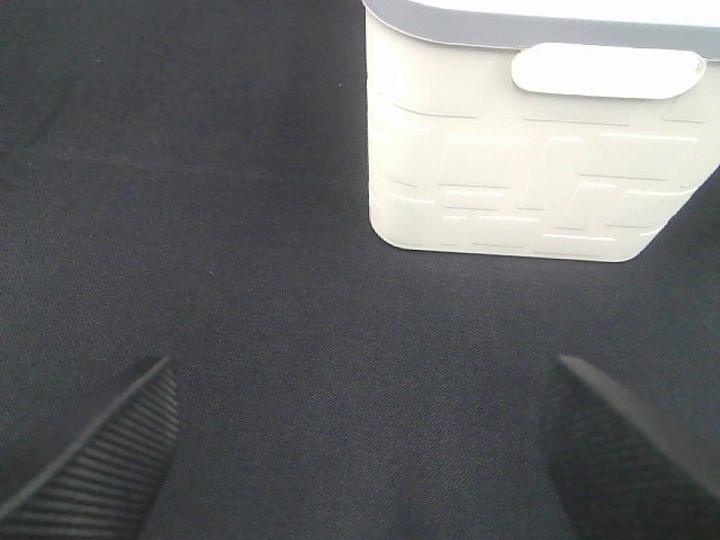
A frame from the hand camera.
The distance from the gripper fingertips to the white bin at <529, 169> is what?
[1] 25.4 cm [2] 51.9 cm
[1]
